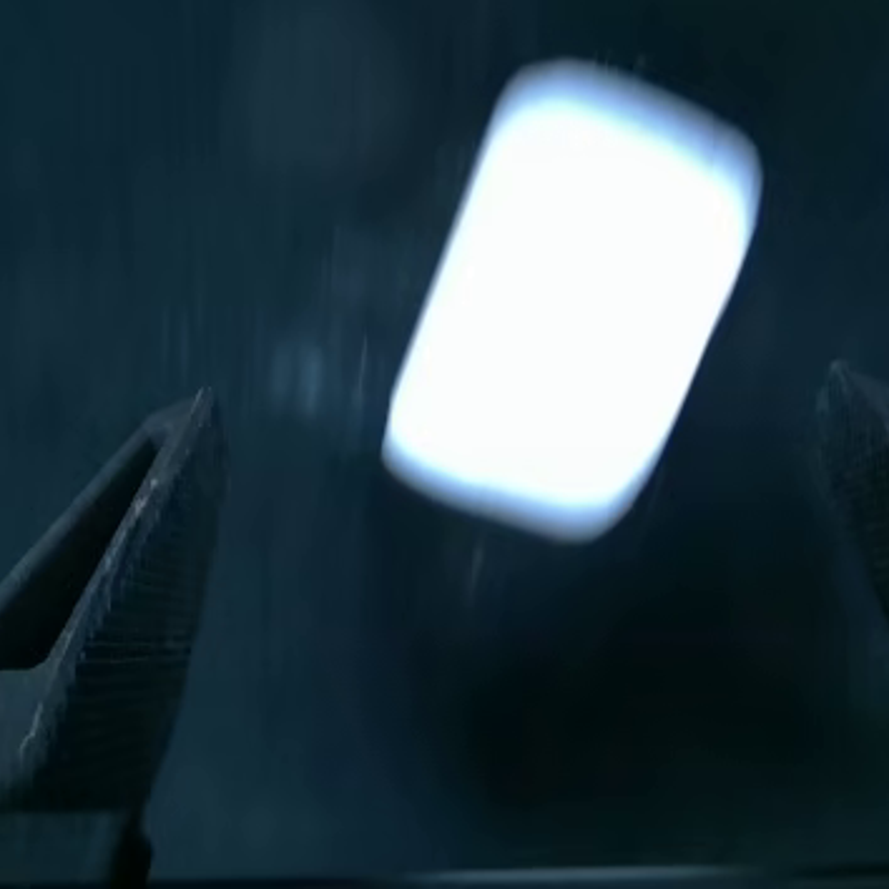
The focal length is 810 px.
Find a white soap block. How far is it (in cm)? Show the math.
Pixel: (591, 259)
Opposite edges: (498, 517), (654, 87)
Apparent size = √((654 - 498)² + (517 - 87)²) = 457 px
Actual size ≈ 10.7 cm
Distance = focal length · actual size / apparent size = 810 · 10.7 / 457 = 19.0 cm
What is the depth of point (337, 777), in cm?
22.2
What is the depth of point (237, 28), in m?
0.177
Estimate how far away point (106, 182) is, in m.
0.183
